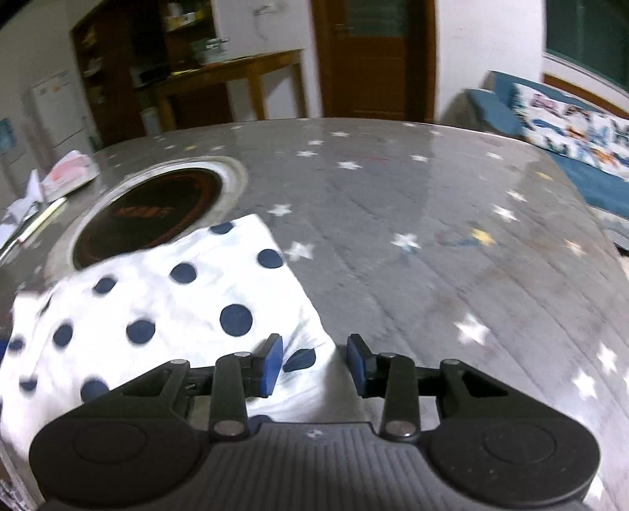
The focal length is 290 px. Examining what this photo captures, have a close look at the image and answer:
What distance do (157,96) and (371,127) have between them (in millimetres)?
1775

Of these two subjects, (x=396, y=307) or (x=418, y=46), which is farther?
(x=418, y=46)

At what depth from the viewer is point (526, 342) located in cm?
15.6

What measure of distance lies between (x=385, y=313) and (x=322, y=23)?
224.8 cm

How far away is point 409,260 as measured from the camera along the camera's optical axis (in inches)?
8.78

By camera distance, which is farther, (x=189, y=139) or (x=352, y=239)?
(x=189, y=139)

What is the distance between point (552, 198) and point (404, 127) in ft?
0.927

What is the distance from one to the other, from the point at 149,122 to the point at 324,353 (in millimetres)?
4067

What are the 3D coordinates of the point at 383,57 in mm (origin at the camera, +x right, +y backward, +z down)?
(533, -1738, -1645)

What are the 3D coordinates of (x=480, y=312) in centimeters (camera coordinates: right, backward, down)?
(11.7, -18.0, 2.8)

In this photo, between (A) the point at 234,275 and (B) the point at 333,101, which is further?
(B) the point at 333,101

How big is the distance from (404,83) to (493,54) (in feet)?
2.510

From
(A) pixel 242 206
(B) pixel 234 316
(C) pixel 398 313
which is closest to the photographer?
(B) pixel 234 316

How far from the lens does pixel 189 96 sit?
7.291ft

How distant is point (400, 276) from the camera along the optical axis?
0.695 feet

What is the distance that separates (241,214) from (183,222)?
0.242ft

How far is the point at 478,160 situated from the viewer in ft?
1.142

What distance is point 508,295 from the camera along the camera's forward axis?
18.6 centimetres

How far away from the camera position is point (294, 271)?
0.227 metres

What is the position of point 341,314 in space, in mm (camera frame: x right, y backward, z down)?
(19, -194, 28)

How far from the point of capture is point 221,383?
0.075 meters

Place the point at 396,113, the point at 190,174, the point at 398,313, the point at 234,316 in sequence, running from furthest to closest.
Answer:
the point at 396,113 > the point at 190,174 > the point at 398,313 > the point at 234,316

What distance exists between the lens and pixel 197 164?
429 millimetres
